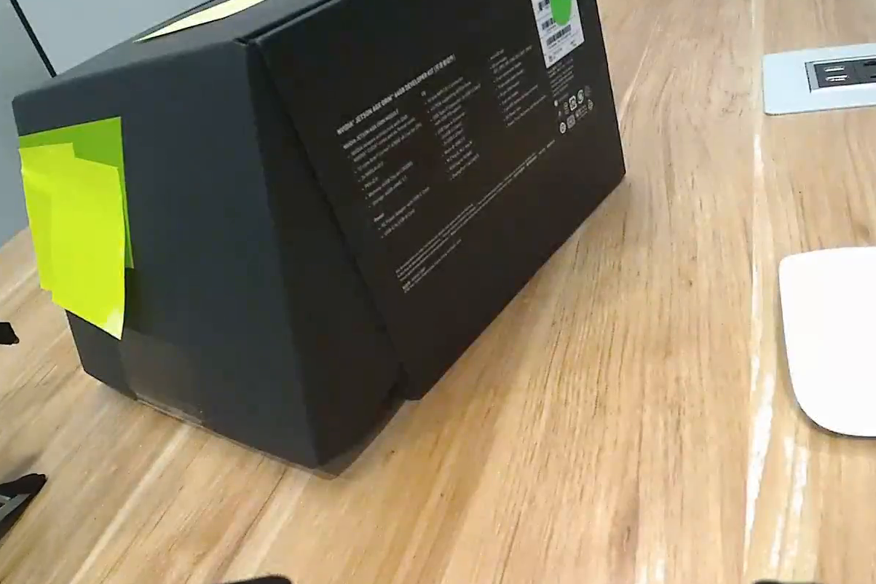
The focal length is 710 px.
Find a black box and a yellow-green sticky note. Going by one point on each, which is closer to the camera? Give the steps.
Black box: pixel (361, 157), depth ≈ 25.4 cm
Yellow-green sticky note: pixel (70, 167), depth ≈ 30.6 cm
Comparison: 25.4 < 30.6
Closer to the camera: black box
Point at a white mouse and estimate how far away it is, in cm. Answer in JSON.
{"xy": [872, 357], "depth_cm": 24.6}
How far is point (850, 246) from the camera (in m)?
0.31
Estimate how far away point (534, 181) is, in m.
0.34
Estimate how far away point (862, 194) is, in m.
0.34
